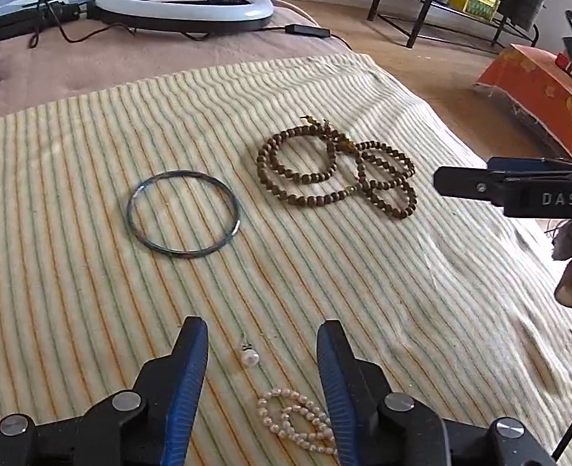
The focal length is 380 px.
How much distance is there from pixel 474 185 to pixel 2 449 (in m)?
0.239

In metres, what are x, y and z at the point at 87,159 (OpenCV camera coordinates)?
(-0.139, -0.052, 0.238)

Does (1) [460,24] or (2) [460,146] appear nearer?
(2) [460,146]

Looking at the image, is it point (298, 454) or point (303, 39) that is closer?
point (298, 454)

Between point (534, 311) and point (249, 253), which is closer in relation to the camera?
point (249, 253)

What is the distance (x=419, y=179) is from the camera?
321 millimetres

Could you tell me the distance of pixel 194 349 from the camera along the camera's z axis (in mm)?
98

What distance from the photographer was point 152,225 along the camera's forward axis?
0.714 feet

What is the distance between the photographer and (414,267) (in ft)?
0.830

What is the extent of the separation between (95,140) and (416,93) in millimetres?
1277

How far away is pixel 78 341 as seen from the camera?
0.163 metres

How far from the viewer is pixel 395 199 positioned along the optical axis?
293mm

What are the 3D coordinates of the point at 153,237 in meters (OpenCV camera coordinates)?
(-0.077, 0.003, 0.212)

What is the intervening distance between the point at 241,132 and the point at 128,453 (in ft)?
0.859

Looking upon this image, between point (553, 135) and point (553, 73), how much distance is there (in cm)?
26.7

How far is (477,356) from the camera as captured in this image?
0.712 feet

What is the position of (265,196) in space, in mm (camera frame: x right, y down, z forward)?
(-14, -25, 258)

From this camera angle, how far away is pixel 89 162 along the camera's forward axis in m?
0.236

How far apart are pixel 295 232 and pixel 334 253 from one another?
28 millimetres

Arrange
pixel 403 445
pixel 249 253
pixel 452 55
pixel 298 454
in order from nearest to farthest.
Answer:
pixel 403 445 → pixel 298 454 → pixel 249 253 → pixel 452 55

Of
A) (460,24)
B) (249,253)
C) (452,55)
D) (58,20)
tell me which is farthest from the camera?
(460,24)

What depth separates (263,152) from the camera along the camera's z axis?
27.7 centimetres

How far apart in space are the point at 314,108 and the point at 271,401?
10.40 inches
